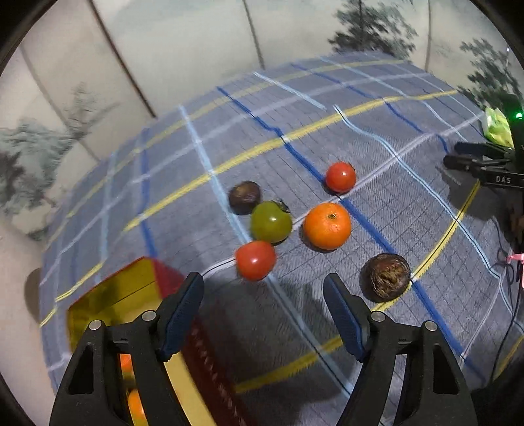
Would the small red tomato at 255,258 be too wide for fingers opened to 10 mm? Yes
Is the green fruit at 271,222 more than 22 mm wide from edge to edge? Yes
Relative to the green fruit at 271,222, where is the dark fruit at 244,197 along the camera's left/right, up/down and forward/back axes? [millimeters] 25 left; 24 up; 30 forward
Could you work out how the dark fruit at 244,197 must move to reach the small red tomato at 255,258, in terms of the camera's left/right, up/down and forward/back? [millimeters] 12 right; 52 down; 39 back
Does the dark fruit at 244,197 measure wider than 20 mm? Yes
